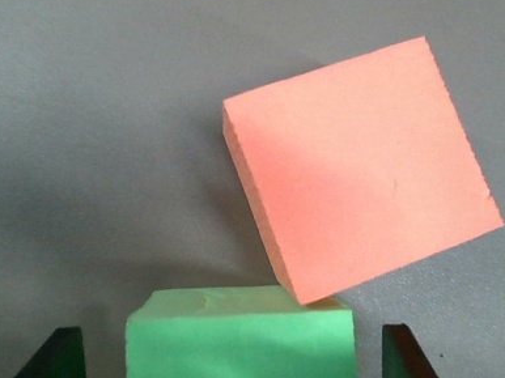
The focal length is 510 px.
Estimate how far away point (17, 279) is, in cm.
18.4
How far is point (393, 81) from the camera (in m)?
0.143
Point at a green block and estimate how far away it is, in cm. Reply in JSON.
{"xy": [237, 364], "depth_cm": 12.9}
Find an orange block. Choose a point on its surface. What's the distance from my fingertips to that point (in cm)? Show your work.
Where the fingertips would meet: at (234, 334), depth ≈ 16.4 cm
Orange block: at (363, 169), depth ≈ 13.8 cm
Forward = object depth − fingertip depth = 13.8 − 16.4 = -2.6 cm
Right of the fingertips ≈ 3.7 cm
Down from the fingertips ≈ -5.4 cm
Straight-line distance = √(forward² + right² + down²) = √((-2.6)² + 3.7² + (-5.4)²) = 7.0 cm
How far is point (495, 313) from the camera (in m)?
0.195
